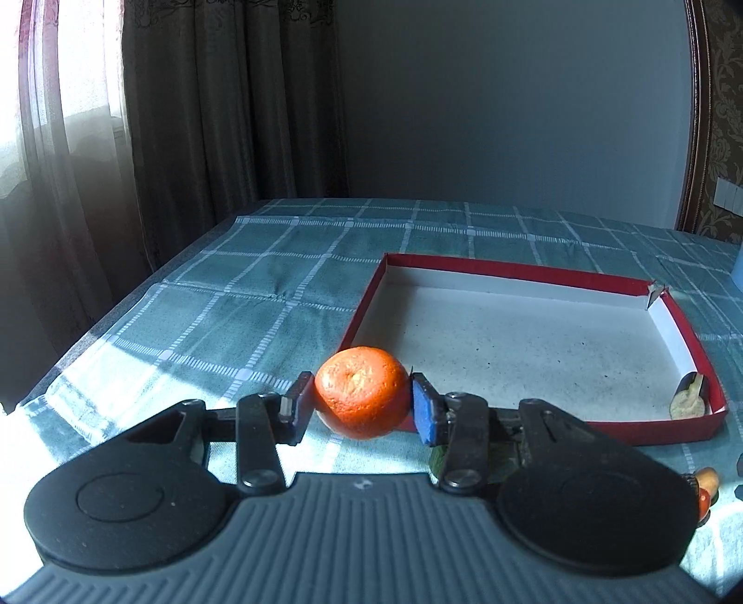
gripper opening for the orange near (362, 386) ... 34 mm.
